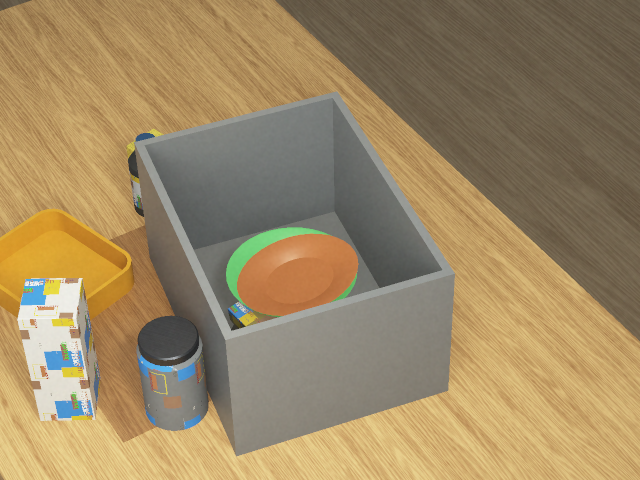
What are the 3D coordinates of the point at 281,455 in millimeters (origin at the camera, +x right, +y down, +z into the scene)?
(-50, 278, 1934)

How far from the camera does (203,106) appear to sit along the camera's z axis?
246.9 centimetres

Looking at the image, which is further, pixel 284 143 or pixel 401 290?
pixel 284 143

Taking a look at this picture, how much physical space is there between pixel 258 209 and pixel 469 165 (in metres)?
1.591

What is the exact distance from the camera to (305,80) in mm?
2515

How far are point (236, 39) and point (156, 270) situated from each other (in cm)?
58.9

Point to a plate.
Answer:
[297, 274]

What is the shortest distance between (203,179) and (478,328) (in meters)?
0.442

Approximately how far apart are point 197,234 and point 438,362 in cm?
44.3

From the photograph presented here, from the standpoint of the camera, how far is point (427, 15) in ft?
13.781

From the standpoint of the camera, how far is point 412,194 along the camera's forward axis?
2299 millimetres

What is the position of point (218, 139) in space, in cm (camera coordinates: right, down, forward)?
(-14.2, -14.1, 209.4)

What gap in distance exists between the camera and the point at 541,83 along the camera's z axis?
12.999 ft

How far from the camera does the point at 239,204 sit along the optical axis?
2.188 m

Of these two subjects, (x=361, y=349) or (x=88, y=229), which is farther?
(x=88, y=229)

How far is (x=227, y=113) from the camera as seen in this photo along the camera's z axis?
96.63 inches

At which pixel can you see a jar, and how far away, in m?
(172, 373), 1.883 m

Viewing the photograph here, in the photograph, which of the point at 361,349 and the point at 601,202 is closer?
the point at 361,349

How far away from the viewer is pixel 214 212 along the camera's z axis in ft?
7.154
